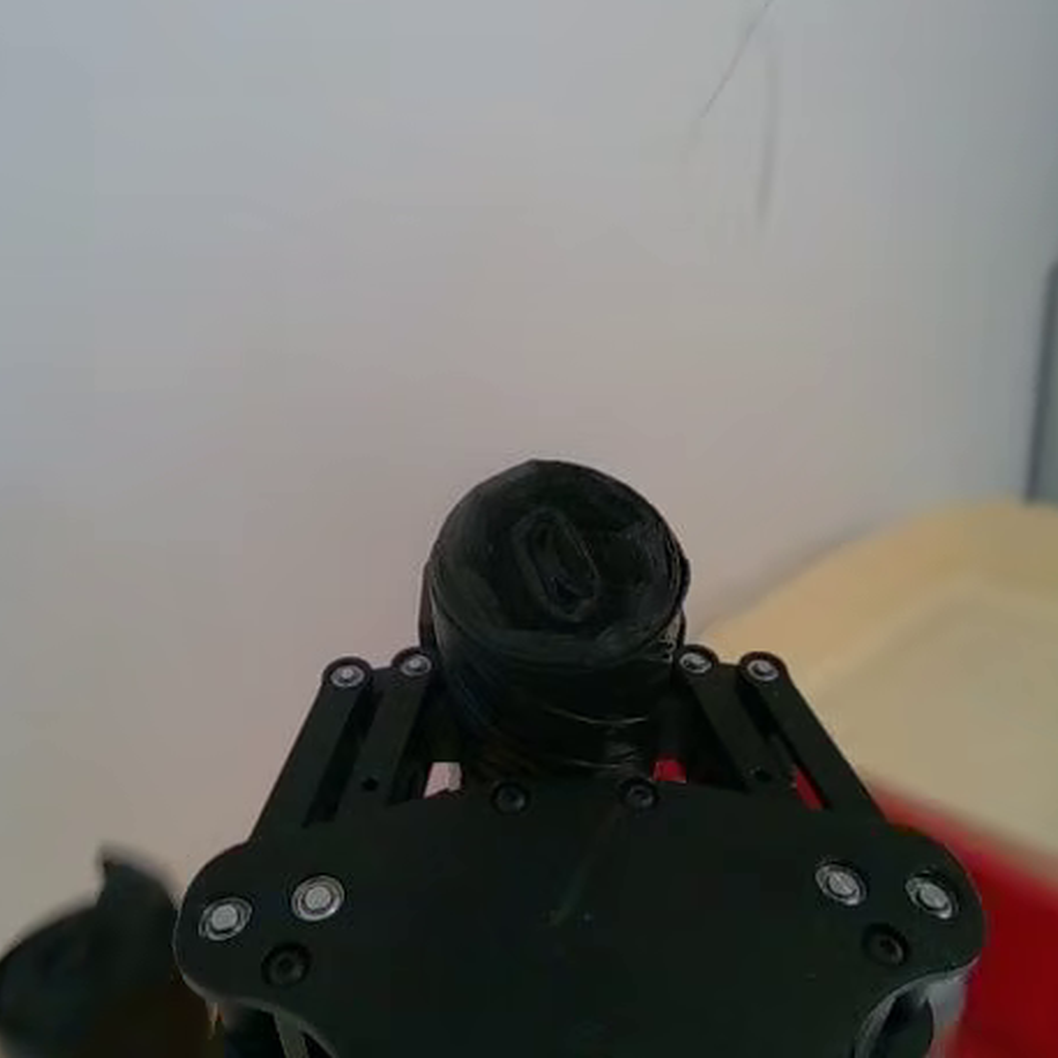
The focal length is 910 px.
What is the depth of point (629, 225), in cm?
46.8
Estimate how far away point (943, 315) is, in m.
0.668
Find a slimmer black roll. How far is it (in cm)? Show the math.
Location: (555, 574)
Opposite edges: (430, 617), (682, 617)
Size in pixels = 682 - 430 = 252 px
Actual size ≈ 4.1 cm
Depth = focal length * actual size / size in pixels = 910 * 4.1 / 252 = 14.8 cm
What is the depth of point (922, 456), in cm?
70.9
